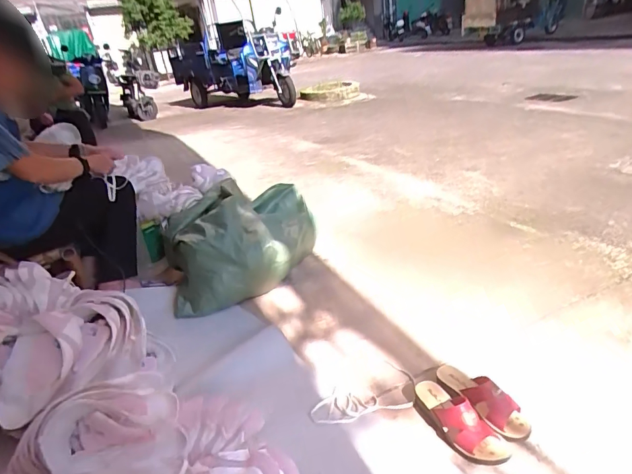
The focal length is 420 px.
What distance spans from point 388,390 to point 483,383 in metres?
0.219

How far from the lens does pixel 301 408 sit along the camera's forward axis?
0.951m

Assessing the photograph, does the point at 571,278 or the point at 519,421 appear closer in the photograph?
the point at 519,421

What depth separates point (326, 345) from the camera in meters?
1.185

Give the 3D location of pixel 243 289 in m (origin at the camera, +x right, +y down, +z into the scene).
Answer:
(-0.232, 0.170, 1.348)

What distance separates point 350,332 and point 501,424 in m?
0.462

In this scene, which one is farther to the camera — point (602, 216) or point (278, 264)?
point (602, 216)

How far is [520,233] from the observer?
1.685 metres

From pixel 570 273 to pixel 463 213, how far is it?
60.2 centimetres

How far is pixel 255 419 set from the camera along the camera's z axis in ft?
2.665

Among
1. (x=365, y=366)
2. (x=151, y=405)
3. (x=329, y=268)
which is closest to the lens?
(x=151, y=405)

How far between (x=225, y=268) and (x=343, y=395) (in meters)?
0.536

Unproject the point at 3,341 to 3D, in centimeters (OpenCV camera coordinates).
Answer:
(-64.5, 21.4, 86.4)

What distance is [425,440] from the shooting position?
2.873 feet

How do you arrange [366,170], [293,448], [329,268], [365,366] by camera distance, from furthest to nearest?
[366,170] > [329,268] > [365,366] > [293,448]

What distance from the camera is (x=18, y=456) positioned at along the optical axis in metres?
0.694

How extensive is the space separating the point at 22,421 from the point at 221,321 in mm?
591

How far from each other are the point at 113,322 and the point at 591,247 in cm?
160.1

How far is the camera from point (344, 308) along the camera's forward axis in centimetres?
130.5

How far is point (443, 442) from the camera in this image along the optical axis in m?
0.866

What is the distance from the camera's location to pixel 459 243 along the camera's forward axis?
1.719m

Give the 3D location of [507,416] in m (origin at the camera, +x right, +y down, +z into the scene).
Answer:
(0.397, 0.371, 0.867)
